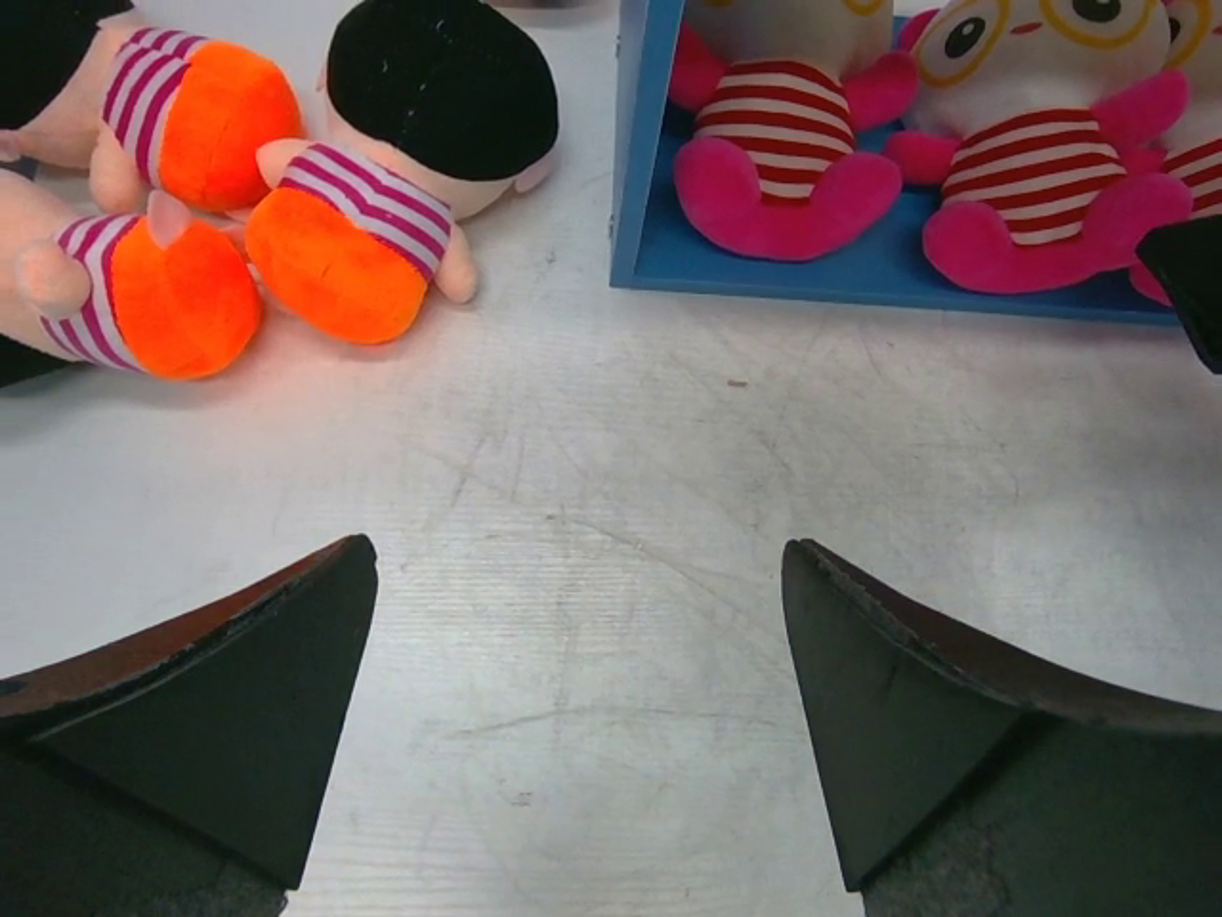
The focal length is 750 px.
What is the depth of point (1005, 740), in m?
0.067
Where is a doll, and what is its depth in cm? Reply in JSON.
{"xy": [146, 106], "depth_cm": 35.4}
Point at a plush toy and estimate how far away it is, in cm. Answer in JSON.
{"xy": [1033, 113], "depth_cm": 36.1}
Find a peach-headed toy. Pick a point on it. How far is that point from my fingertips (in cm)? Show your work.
Where the fingertips would meet: at (581, 553), depth ≈ 14.9 cm
Peach-headed toy: at (149, 295), depth ≈ 31.3 cm
Forward = object depth − fingertip depth = 31.3 − 14.9 = 16.4 cm
Right of the fingertips ≈ -18.7 cm
Down from the fingertips ≈ -8.9 cm
Distance = √(forward² + right² + down²) = √(16.4² + (-18.7)² + (-8.9)²) = 26.4 cm
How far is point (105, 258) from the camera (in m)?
0.308
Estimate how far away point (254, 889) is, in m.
0.099
